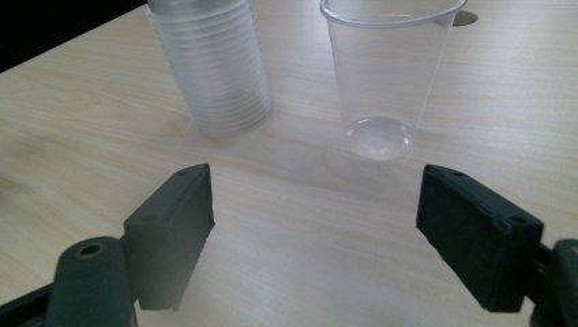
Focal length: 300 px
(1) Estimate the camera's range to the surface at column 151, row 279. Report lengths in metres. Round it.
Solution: Roughly 0.07 metres.
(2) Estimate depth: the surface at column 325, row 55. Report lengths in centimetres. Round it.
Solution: Roughly 32 centimetres.
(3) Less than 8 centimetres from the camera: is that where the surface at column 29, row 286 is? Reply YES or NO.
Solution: NO.
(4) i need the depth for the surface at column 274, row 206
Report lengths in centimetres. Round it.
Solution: Roughly 18 centimetres.
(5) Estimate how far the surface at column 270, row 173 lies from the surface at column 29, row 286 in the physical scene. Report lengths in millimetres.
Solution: Roughly 152 millimetres.
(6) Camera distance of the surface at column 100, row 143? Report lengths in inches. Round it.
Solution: Roughly 10 inches.
